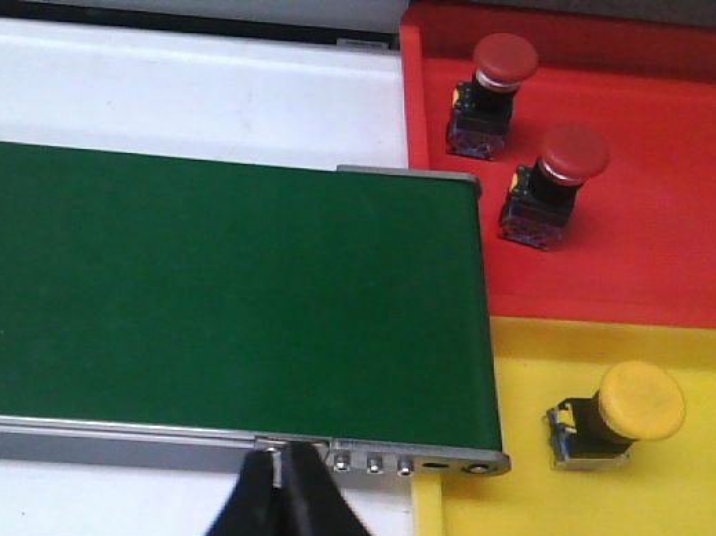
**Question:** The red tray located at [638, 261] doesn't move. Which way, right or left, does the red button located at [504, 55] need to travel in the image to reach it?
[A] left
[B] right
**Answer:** B

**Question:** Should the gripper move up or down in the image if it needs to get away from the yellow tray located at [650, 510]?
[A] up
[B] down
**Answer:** A

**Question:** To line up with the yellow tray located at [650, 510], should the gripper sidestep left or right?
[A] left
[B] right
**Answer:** B

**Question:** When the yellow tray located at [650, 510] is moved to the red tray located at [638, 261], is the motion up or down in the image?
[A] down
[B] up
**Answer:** B

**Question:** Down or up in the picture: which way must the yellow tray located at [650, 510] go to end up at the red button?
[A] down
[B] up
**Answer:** B

